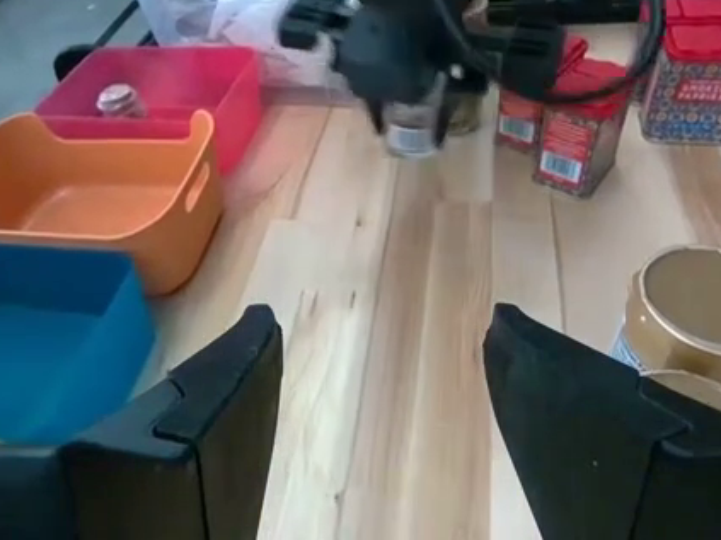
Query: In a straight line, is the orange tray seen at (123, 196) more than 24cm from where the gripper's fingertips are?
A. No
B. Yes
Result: B.
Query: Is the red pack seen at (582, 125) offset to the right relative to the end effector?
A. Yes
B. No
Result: A.
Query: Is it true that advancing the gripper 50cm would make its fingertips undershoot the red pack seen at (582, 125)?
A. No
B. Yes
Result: A.
